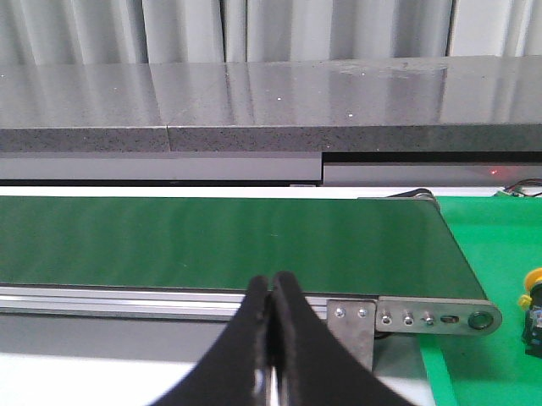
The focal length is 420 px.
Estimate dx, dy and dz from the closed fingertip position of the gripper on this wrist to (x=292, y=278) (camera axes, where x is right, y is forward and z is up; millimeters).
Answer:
(3, -8, 10)

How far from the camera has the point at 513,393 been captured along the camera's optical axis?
0.294m

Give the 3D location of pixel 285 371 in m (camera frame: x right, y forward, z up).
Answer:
(0.003, 0.074, -0.031)

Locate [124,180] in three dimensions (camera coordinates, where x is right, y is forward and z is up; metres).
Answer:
(-0.224, 0.649, 0.020)

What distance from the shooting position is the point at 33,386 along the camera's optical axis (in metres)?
0.318

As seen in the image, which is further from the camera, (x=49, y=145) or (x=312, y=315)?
(x=49, y=145)

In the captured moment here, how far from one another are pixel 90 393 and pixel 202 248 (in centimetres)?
13.4

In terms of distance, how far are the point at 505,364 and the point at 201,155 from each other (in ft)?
1.478

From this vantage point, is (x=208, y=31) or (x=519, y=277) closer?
(x=519, y=277)

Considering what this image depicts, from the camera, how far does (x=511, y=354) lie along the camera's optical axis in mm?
326

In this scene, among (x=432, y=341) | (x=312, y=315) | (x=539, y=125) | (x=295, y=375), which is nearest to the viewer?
(x=295, y=375)

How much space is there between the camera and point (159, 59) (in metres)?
1.173

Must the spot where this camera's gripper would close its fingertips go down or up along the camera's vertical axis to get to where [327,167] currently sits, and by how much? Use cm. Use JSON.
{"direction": "up", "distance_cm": 6.9}

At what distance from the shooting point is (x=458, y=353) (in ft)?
1.079

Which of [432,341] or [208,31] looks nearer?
[432,341]

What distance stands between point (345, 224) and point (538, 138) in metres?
0.345

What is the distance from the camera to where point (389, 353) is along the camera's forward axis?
334 mm

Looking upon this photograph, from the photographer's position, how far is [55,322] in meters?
0.381

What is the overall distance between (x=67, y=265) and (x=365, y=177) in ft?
1.385

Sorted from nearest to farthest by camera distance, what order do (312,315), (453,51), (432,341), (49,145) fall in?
(312,315), (432,341), (49,145), (453,51)

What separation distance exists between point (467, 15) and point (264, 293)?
1176 millimetres

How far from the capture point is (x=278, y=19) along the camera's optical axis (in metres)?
1.114

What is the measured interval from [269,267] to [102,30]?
1.081 m

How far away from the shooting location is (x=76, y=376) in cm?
32.6

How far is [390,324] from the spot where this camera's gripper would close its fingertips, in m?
0.201

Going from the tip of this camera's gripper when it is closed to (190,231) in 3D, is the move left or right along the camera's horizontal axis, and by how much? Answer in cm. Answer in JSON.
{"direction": "left", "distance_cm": 7.4}

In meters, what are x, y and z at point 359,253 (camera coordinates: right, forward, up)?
(0.074, 0.339, -0.049)
